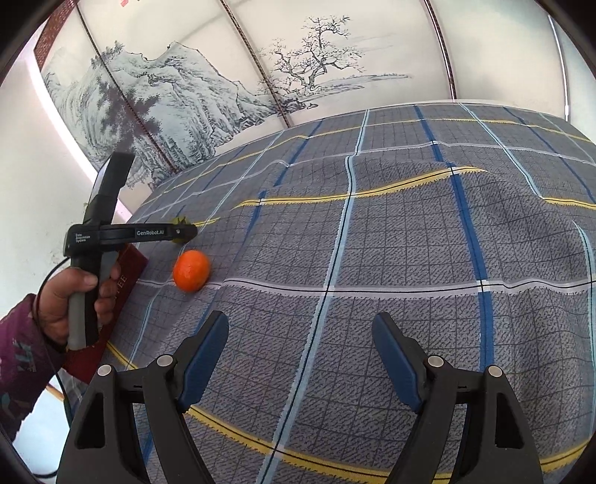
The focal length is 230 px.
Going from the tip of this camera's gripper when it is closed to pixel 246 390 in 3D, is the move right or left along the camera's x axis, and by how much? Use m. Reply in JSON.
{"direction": "left", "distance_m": 0.035}

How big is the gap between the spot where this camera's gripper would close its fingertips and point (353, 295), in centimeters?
4.0

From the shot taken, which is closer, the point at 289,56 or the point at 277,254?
the point at 277,254

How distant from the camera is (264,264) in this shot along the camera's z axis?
7.76 inches

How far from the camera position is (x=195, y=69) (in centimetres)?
48.0

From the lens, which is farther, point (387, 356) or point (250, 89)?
point (250, 89)

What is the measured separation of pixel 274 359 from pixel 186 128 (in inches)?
31.86

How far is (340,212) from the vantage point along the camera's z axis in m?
0.209

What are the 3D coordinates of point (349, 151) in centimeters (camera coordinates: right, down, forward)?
(7.0, -14.0, 29.0)

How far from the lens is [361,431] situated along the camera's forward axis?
0.286 ft

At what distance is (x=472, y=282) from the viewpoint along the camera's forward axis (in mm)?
113

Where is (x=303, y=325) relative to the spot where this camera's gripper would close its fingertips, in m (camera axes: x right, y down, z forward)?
(0.002, 0.012, 0.016)

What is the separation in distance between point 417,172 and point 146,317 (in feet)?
1.063

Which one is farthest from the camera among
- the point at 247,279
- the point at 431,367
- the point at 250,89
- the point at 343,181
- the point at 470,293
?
the point at 250,89

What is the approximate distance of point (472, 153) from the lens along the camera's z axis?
19.3 cm

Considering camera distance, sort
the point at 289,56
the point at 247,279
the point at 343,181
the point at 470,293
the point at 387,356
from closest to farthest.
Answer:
the point at 387,356, the point at 470,293, the point at 247,279, the point at 343,181, the point at 289,56

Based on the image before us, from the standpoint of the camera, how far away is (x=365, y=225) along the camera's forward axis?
0.186 m

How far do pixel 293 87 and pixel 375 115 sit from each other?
0.975 ft

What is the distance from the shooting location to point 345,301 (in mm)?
146

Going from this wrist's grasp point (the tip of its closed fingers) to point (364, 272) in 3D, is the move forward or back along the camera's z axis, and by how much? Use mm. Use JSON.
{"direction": "forward", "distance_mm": 26}

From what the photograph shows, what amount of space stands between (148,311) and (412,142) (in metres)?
0.396

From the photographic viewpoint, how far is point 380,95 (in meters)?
0.474

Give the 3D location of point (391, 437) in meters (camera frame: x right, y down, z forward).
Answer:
(0.046, 0.092, 0.079)

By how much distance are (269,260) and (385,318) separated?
123 mm

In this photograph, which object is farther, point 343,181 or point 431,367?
point 343,181

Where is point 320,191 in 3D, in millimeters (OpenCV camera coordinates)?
(24, -67, 245)

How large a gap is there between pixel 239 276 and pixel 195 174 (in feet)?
1.655
